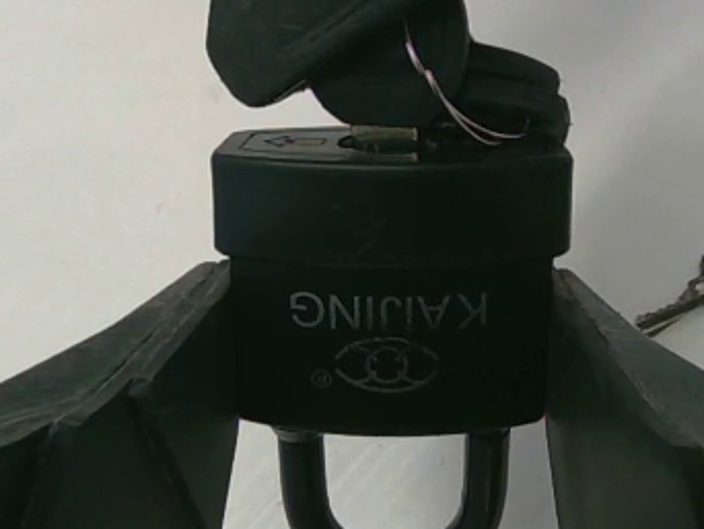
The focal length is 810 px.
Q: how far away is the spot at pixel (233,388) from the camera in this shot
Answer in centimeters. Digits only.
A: 13.5
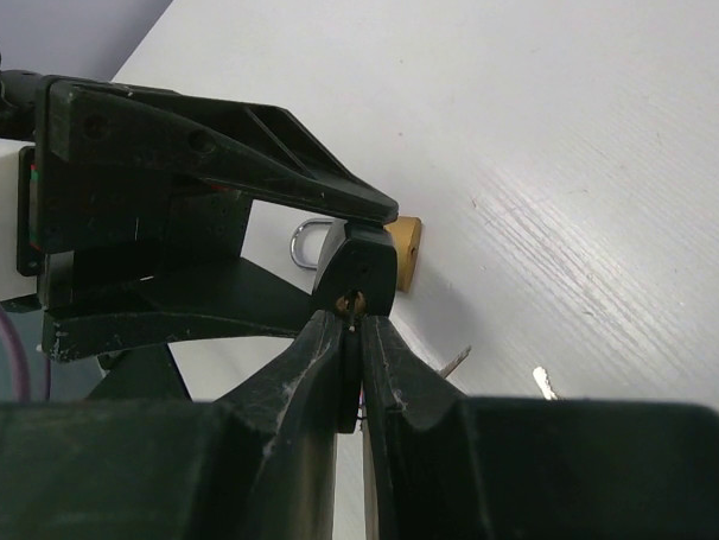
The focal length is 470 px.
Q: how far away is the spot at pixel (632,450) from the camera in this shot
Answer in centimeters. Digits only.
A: 3.2
